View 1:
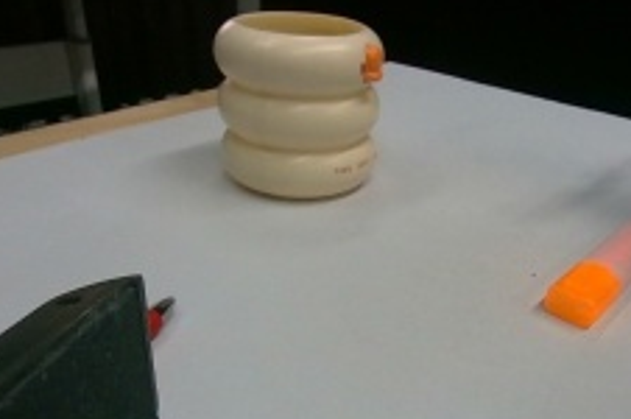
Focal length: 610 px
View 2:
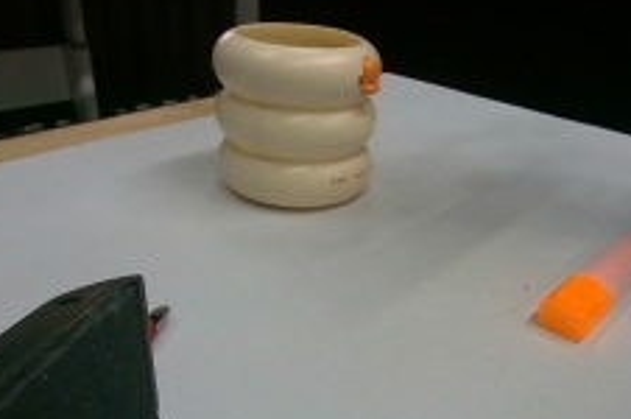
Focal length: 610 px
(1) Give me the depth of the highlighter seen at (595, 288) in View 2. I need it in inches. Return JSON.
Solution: {"estimate_in": 12.1}
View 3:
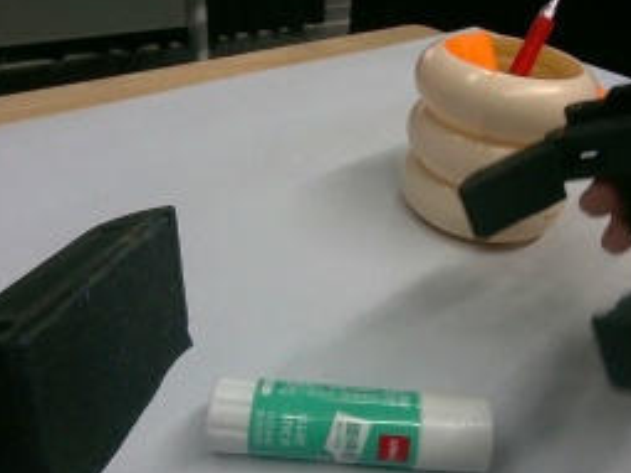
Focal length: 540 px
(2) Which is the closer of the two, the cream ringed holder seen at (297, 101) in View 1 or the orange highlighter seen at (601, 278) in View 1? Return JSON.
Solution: {"estimate": "orange highlighter"}
